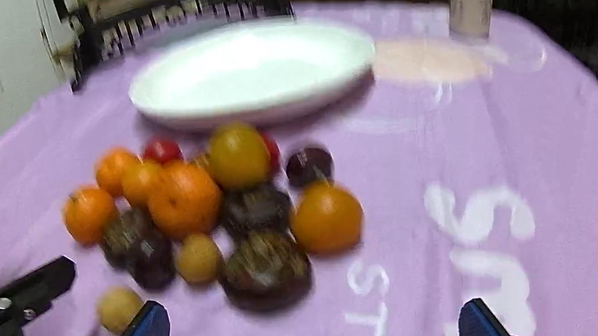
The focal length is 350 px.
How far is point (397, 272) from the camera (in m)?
0.174
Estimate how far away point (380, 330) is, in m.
0.152
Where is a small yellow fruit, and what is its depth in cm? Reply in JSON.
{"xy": [200, 260], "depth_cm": 16.9}
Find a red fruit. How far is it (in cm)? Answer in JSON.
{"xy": [163, 150], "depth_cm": 23.5}
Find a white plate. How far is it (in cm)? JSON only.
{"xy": [260, 71], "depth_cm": 36.5}
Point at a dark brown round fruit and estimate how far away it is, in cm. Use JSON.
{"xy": [307, 166], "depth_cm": 21.6}
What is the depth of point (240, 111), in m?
0.242
